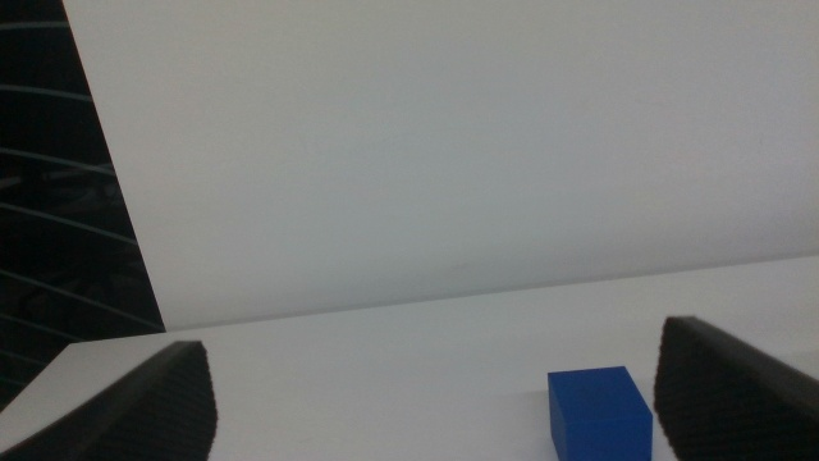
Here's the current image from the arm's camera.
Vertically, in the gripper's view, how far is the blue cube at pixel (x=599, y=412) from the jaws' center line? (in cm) down: 14.9
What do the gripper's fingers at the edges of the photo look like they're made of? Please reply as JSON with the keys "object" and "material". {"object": "gripper fingers", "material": "dark rubber or plastic, apparently"}
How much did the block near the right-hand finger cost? Can't tell from the photo.
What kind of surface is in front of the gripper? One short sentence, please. It's a plain, smooth white surface, like a tabletop, with a white panel behind it.
